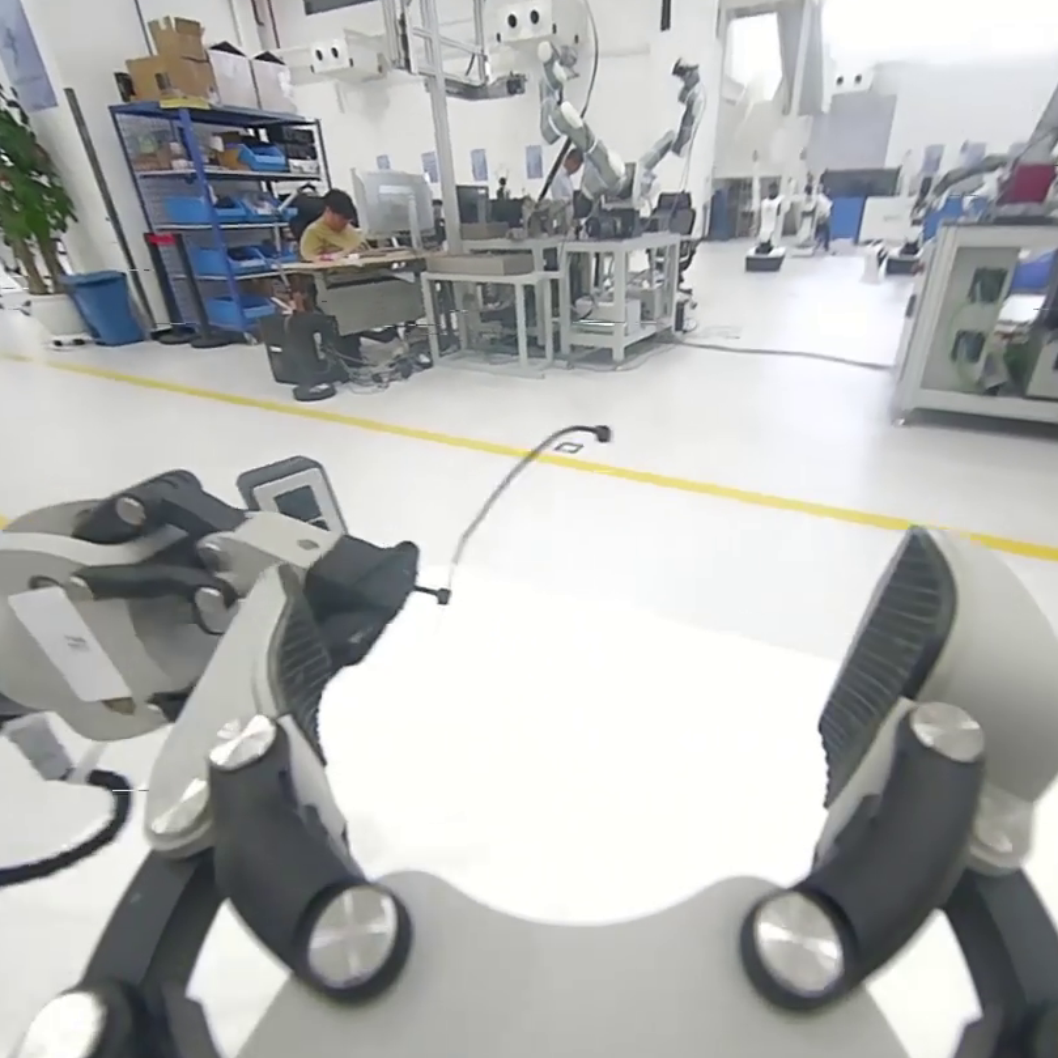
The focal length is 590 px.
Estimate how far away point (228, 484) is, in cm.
248.6
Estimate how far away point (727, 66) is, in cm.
583.3
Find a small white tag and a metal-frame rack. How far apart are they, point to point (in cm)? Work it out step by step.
Small white tag: pixel (45, 612), depth ≈ 16.4 cm
Metal-frame rack: pixel (196, 238), depth ≈ 447.9 cm
Offset in the image plane ≈ 358.7 cm
Depth offset = 447.9 - 16.4 = 431.5 cm
Total distance = sqrt(offset in the image plane^2 + depth offset^2) = sqrt(358.7^2 + 431.5^2) = 561.1 cm
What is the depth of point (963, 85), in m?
5.33
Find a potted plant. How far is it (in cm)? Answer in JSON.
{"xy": [11, 170], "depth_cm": 408.9}
